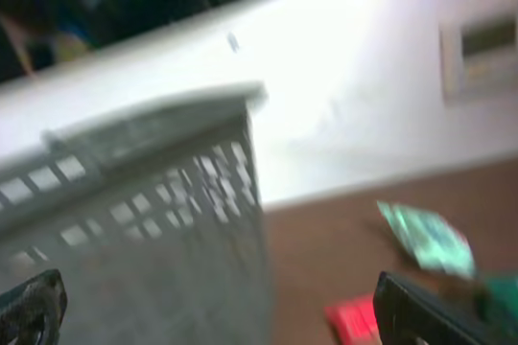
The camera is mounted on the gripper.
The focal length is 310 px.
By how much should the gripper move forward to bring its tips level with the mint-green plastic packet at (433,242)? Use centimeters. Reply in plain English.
The forward offset of the mint-green plastic packet at (433,242) from the gripper's fingertips along the approach axis is 22.9 centimeters.
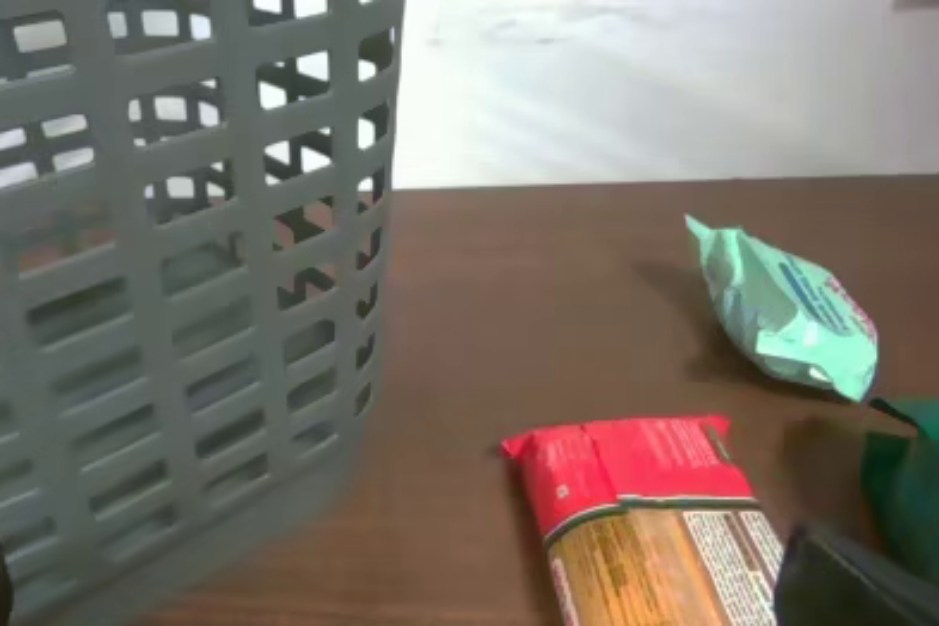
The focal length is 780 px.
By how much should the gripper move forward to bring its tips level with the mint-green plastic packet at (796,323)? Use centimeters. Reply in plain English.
The forward offset of the mint-green plastic packet at (796,323) from the gripper's fingertips along the approach axis is 24.7 centimeters.
